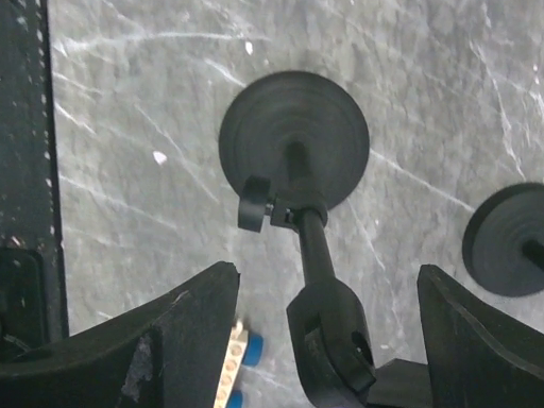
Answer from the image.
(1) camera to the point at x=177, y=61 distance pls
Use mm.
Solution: ~347 mm.
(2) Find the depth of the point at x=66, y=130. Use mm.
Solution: ~362 mm.
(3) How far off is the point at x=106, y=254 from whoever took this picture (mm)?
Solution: ~394 mm.
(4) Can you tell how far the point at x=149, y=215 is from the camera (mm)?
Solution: ~384 mm.
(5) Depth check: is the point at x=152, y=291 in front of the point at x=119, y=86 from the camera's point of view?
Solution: No.
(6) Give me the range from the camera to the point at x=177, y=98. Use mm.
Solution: ~355 mm.
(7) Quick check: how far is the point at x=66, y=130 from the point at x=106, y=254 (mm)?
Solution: ~101 mm.
